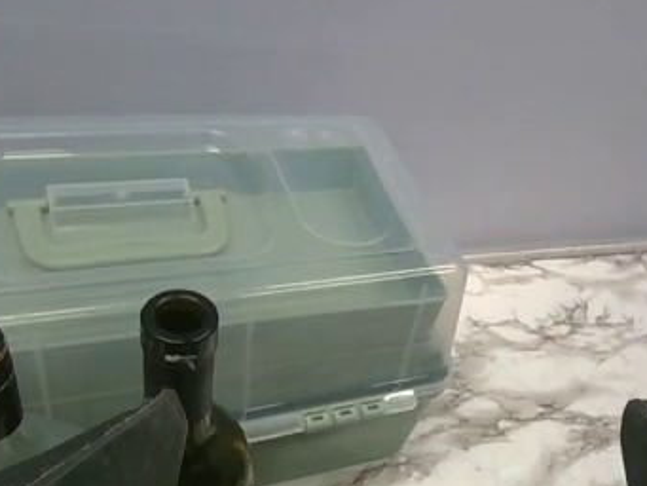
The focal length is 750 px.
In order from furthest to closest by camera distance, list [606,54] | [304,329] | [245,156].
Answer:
[606,54], [245,156], [304,329]

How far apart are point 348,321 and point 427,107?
0.30 meters

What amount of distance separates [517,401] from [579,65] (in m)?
0.33

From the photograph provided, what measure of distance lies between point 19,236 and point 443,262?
246mm

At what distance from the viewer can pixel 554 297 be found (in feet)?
2.58

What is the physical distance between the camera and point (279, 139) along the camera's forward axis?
549 mm

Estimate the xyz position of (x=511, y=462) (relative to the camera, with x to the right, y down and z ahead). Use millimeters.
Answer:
(161, 189, 613)

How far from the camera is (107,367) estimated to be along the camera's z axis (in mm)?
421

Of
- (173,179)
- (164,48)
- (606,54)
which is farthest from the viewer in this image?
(606,54)

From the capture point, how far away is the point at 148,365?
11.98 inches

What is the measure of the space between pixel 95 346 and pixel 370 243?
173mm

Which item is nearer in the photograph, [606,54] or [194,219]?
[194,219]

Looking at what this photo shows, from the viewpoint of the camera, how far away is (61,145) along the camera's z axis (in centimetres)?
49.9

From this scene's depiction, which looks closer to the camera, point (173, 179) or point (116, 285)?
point (116, 285)

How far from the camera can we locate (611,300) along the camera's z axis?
0.80m

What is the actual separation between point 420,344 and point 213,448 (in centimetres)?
19.3

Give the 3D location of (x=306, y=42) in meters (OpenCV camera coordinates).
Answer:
(-0.011, -0.158, 0.621)

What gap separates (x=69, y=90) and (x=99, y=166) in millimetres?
134

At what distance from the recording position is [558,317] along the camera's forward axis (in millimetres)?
763

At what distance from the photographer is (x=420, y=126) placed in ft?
2.30

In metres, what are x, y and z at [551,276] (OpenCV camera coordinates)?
(0.256, 0.037, 0.814)

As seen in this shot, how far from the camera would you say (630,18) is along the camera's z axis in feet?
2.23

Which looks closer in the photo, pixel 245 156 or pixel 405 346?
pixel 405 346
